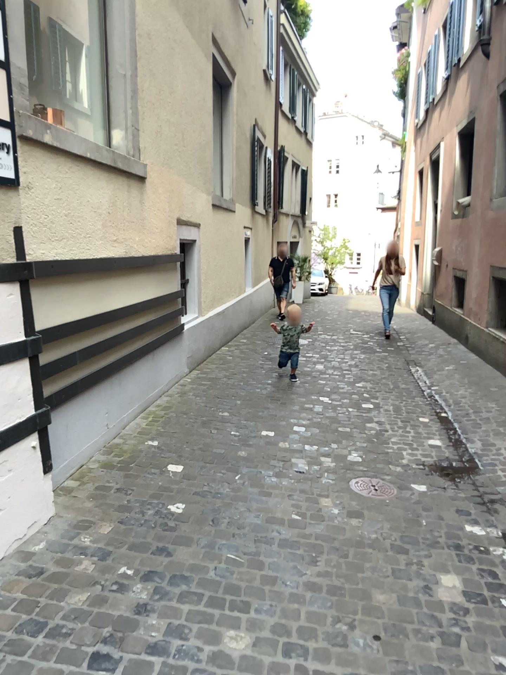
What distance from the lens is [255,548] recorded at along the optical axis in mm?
2615

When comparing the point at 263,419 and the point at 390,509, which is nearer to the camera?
the point at 390,509

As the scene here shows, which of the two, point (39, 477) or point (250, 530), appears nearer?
point (39, 477)

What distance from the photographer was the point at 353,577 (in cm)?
245

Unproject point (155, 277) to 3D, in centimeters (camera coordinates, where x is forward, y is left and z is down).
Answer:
(493, 85, -47)

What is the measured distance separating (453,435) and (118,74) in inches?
153

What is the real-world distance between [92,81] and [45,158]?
5.66ft

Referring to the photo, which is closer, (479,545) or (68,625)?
(68,625)

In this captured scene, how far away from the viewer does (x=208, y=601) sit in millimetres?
2184

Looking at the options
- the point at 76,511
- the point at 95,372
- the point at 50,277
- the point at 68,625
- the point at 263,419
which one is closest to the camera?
the point at 68,625

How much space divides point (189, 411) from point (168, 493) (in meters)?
1.63

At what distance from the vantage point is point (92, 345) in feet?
11.8

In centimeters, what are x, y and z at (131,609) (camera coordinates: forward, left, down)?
(209, 45, 104)

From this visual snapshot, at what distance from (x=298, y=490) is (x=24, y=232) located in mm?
2073

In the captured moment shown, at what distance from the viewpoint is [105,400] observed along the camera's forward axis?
3.77 meters

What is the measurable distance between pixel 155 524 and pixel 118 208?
2326 millimetres

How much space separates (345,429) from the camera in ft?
14.7

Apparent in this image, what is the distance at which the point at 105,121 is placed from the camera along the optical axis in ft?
14.4

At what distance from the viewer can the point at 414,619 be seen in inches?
86.7

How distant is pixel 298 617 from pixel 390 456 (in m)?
2.01

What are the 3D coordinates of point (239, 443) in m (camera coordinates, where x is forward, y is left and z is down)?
(4.05, 0.09, 0.82)

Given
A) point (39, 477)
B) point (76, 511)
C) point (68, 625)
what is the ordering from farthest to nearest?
point (76, 511)
point (39, 477)
point (68, 625)

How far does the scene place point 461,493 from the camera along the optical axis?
135 inches
